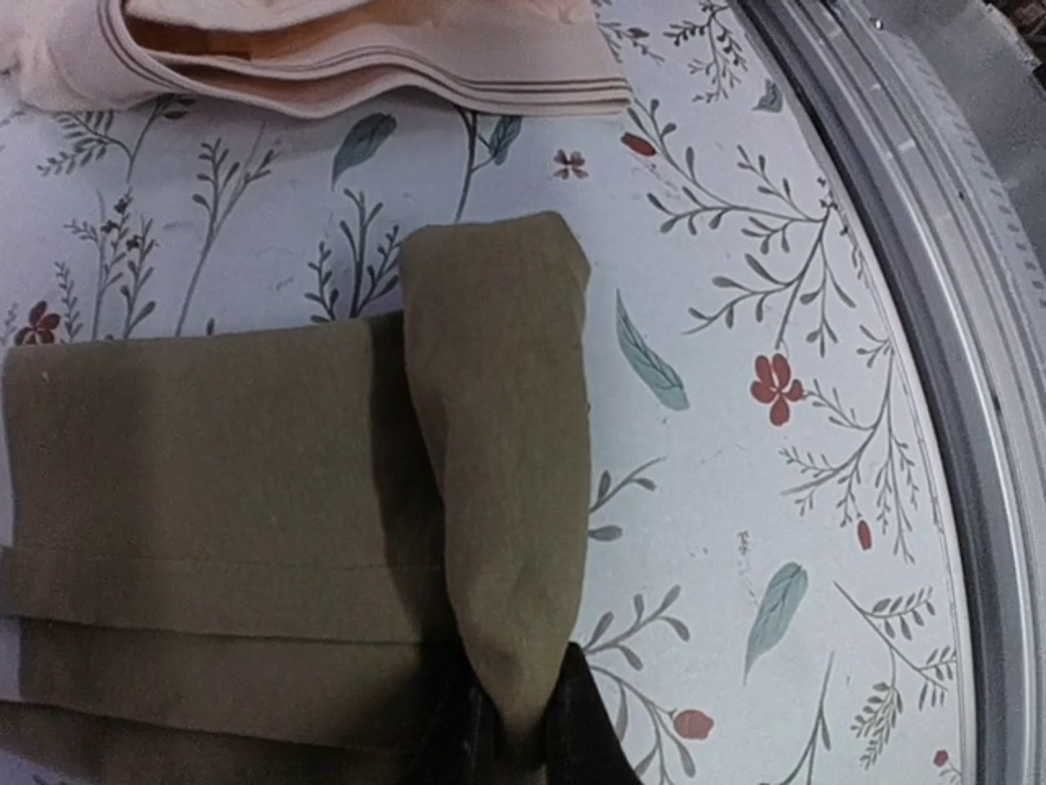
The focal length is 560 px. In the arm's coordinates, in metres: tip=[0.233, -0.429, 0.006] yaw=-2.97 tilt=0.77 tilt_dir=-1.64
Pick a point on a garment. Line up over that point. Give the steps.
Garment: at (296, 58)
Going straight down, the gripper lands at: (520, 666)
Error right in the image ≈ -0.058 m
Error up in the image ≈ 0.134 m
Image right, in the arm's axes = (cos(yaw), sin(yaw)) = (cos(-2.97), sin(-2.97)) = (-0.985, -0.171)
Image up, in the arm's axes = (-sin(yaw), cos(yaw)) = (0.171, -0.985)
Move = error right × image right + error up × image up = -0.058 × (-0.985, -0.171) + 0.134 × (0.171, -0.985) = (0.080, -0.122) m
Goal = tip + move = (0.233, -0.429) + (0.080, -0.122) = (0.313, -0.551) m
Length of the move = √(0.080² + (-0.122)²) = 0.146 m
Lined up before moving (within 0.02 m)? 0.146 ≥ 0.02, so no
